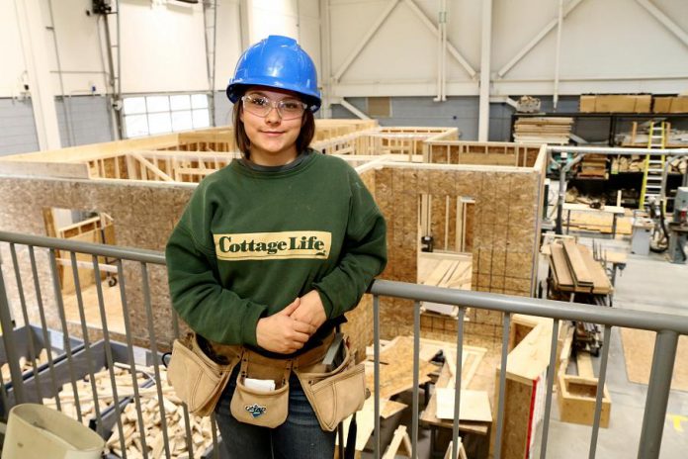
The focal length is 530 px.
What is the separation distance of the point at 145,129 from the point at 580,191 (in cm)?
1167

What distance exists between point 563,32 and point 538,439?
525 inches

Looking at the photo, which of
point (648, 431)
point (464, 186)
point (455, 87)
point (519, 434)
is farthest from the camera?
point (455, 87)

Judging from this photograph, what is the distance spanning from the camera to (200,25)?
13305mm

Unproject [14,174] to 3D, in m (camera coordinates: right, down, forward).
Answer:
(-4.37, -0.73, 6.98)

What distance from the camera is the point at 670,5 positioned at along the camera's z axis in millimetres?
14266

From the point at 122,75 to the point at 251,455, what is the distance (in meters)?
10.8

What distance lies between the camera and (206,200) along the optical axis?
5.71 feet

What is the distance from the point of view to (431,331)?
739 centimetres

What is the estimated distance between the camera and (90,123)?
10297 millimetres

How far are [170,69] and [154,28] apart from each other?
0.98 m

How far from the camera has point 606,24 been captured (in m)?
14.9

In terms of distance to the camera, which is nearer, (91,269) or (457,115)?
(91,269)

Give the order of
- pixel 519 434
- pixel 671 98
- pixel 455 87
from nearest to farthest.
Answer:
pixel 519 434
pixel 671 98
pixel 455 87

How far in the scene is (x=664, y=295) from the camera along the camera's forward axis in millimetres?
8914

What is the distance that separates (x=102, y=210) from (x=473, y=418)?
193 inches

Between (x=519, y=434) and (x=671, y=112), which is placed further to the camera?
(x=671, y=112)

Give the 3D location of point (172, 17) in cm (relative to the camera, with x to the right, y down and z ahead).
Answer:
(-400, -495, 1230)

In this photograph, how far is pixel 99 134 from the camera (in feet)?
34.7

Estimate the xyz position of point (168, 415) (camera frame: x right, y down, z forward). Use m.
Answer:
(-1.87, 1.99, 5.63)

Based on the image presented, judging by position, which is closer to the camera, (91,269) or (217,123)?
(91,269)

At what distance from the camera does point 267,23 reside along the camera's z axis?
1526cm

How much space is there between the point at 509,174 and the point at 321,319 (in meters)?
5.12
